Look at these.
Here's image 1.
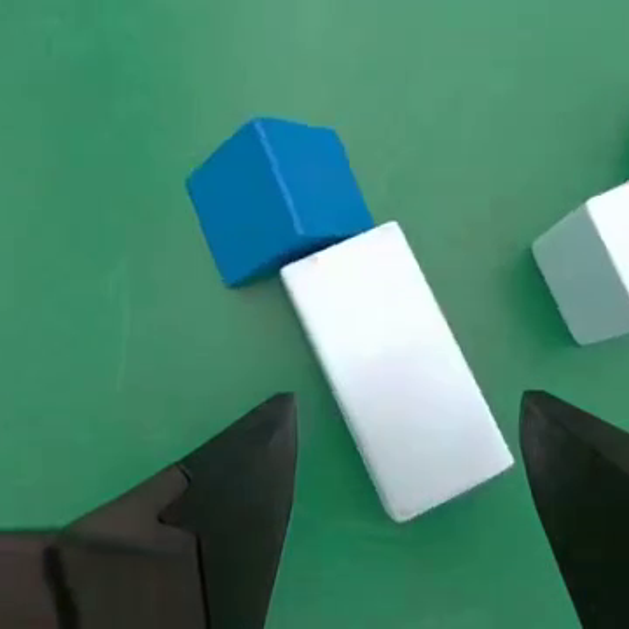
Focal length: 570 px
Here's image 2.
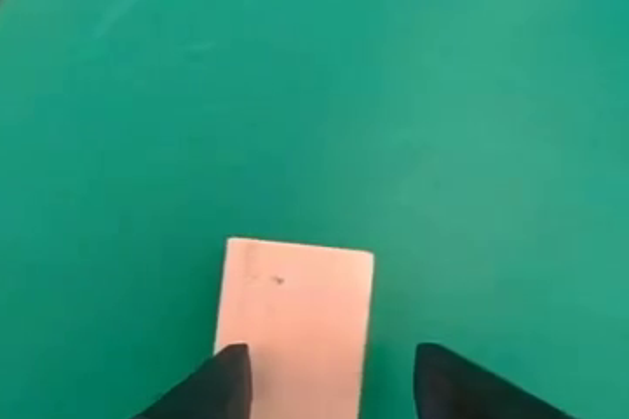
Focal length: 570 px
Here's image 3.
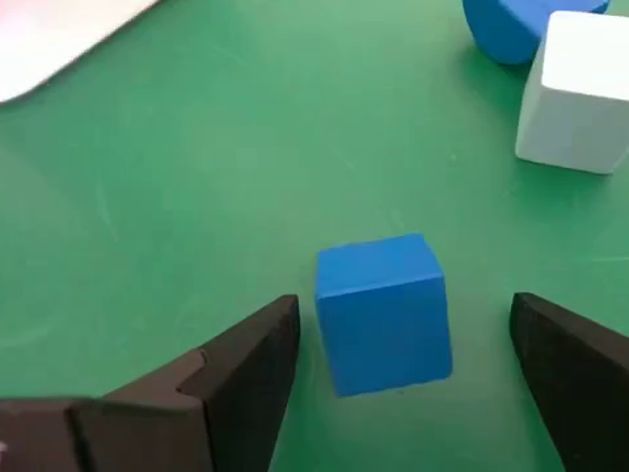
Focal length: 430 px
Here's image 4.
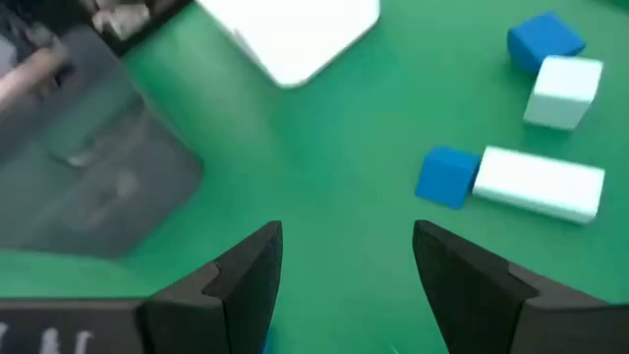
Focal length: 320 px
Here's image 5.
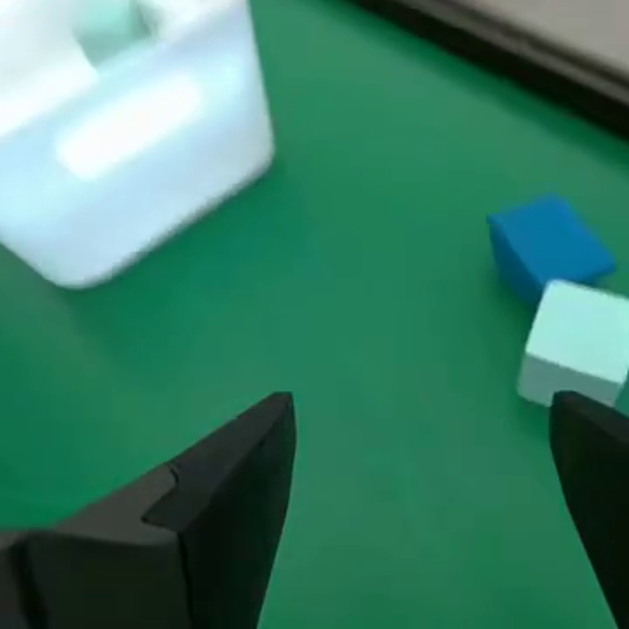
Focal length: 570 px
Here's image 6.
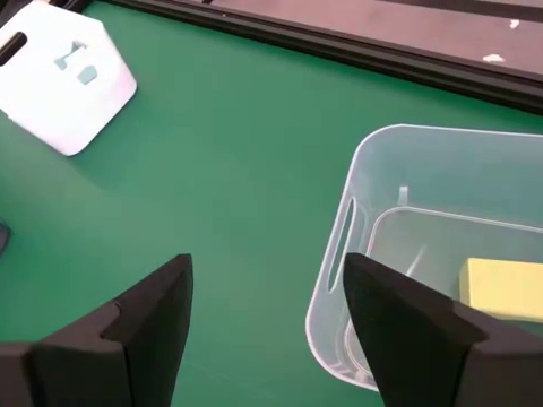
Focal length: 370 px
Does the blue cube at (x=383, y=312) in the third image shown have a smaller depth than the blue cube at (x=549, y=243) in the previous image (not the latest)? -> Yes.
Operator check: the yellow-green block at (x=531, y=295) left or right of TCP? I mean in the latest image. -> right
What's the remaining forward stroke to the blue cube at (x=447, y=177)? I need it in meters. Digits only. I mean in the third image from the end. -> 0.090
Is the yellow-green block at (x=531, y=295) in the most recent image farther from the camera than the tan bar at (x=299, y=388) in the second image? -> Yes.
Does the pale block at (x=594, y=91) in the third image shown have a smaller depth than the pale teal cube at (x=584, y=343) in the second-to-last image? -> Yes.
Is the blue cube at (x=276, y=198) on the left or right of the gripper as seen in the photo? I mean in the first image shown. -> left
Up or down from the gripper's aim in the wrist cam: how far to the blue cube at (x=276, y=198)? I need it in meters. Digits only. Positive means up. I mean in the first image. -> 0.037
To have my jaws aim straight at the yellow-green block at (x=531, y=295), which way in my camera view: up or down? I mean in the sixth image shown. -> down
